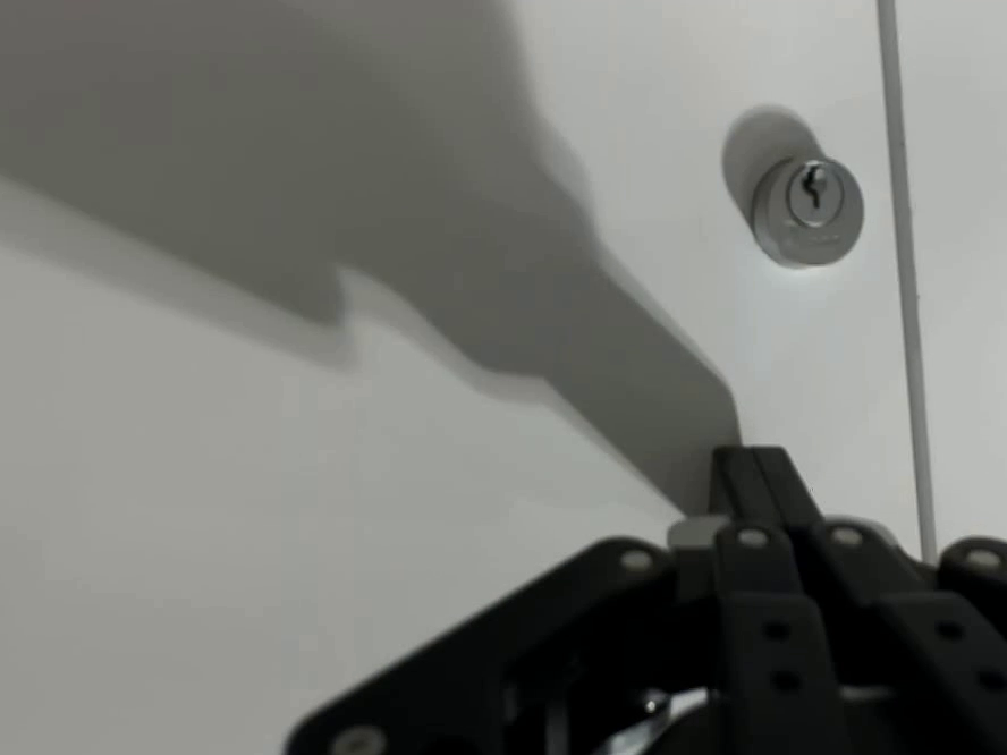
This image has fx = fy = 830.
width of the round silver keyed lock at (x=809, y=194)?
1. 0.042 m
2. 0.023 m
2
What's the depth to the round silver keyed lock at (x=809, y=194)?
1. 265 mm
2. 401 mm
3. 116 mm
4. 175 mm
4
